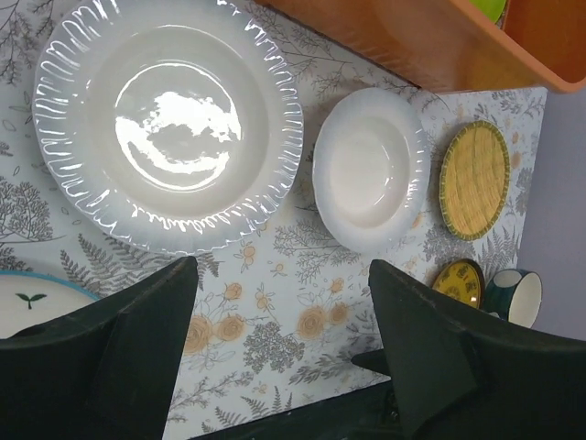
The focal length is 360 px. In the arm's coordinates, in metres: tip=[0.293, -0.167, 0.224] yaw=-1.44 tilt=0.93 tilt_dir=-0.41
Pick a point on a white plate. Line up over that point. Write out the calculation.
White plate: pixel (168, 109)
Going straight down, the gripper lands at: (165, 225)
Error right in the picture ≈ 0.010 m
Error up in the picture ≈ 0.093 m
Picture right, in the arm's axes = (cos(yaw), sin(yaw)) = (cos(-1.44), sin(-1.44)) = (0.130, -0.991)
Picture up, in the arm's axes = (-sin(yaw), cos(yaw)) = (0.991, 0.130)
Move = error right × picture right + error up × picture up = 0.010 × (0.130, -0.991) + 0.093 × (0.991, 0.130) = (0.093, 0.002) m
New position = tip + move = (0.293, -0.167) + (0.093, 0.002) = (0.386, -0.165) m
Length of the move = √(0.093² + 0.002²) = 0.093 m
Already lined up (within 0.02 m)? 0.093 ≥ 0.02, so no
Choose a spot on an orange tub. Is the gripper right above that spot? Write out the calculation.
Orange tub: pixel (440, 43)
Going straight down, the gripper lands at: (165, 225)
Error right in the picture ≈ 0.211 m
Error up in the picture ≈ 0.154 m
Picture right, in the arm's axes = (cos(yaw), sin(yaw)) = (cos(-1.44), sin(-1.44)) = (0.130, -0.991)
Picture up, in the arm's axes = (-sin(yaw), cos(yaw)) = (0.991, 0.130)
Move = error right × picture right + error up × picture up = 0.211 × (0.130, -0.991) + 0.154 × (0.991, 0.130) = (0.180, -0.189) m
New position = tip + move = (0.293, -0.167) + (0.180, -0.189) = (0.473, -0.356) m
Length of the move = √(0.180² + (-0.189)²) = 0.261 m
Lined up (within 0.02 m)? 0.261 ≥ 0.02, so no
